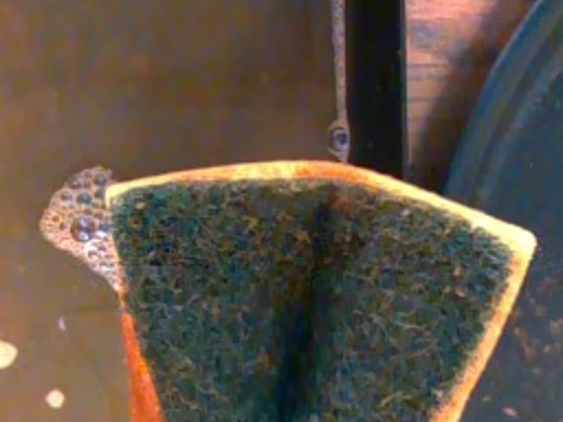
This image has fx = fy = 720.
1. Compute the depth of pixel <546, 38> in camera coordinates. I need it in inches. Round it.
Roughly 8 inches
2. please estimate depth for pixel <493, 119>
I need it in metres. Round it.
Roughly 0.21 metres
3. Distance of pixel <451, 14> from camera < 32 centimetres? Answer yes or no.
Yes
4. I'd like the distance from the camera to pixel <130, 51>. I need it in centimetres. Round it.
Roughly 21 centimetres
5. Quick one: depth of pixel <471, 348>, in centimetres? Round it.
Roughly 8 centimetres
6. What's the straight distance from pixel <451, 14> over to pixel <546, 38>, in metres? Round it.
Roughly 0.03 metres
